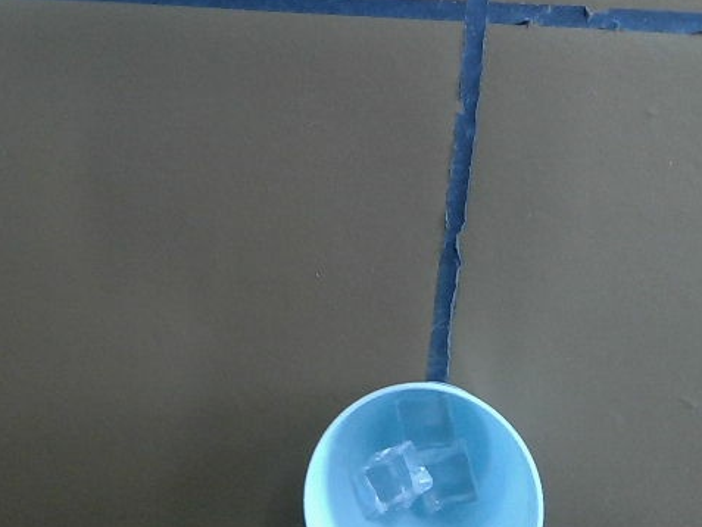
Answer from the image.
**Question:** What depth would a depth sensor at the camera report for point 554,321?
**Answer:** Around 294 mm

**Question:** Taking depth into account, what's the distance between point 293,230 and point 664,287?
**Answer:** Around 165 mm

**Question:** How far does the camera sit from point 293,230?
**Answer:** Around 314 mm

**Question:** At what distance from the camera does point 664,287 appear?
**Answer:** Around 287 mm

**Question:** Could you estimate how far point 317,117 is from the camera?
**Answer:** Around 315 mm

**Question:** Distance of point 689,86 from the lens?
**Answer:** Around 289 mm

